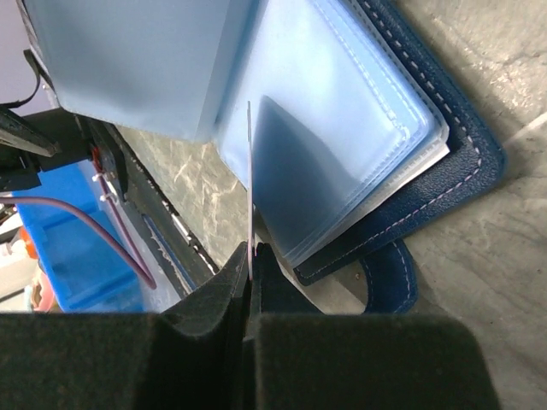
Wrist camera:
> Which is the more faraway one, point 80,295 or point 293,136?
Looks like point 80,295.
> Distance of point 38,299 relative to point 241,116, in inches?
Around 119.3 inches, point to point.
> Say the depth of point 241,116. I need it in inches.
The camera is 5.4 inches from point 241,116.
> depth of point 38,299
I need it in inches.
101.7 inches from the camera.
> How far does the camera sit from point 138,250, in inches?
Approximately 19.0 inches.
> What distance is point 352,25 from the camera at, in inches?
Point 352,25 sits about 3.4 inches away.
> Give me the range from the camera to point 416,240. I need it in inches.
Roughly 4.1 inches from the viewpoint.
